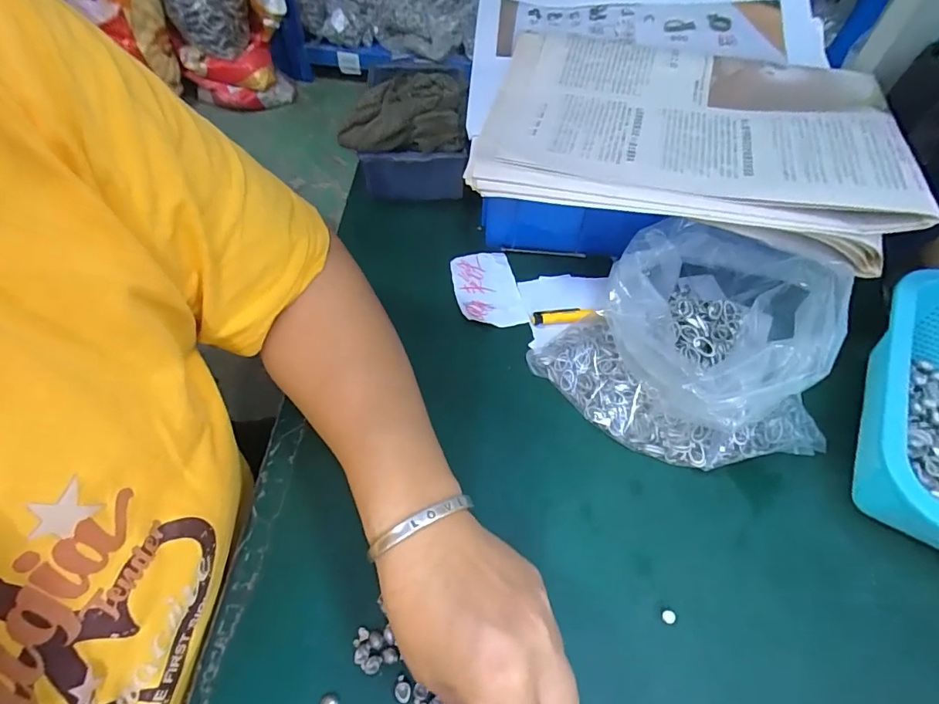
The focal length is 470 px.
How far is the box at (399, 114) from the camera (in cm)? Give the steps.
Edges: (402, 66), (402, 200)
Physical size ≈ 12.1 cm
Apparent size = 200 - 66 = 134 px
Distance from the camera = focal length × physical size / apparent size = 470 × 12.1 / 134 = 42.4 cm
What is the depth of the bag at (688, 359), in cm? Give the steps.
Edges: (525, 355), (838, 355)
Physical size ≈ 21.0 cm
Apparent size = 838 - 525 = 313 px
Distance from the camera = focal length × physical size / apparent size = 470 × 21.0 / 313 = 31.5 cm
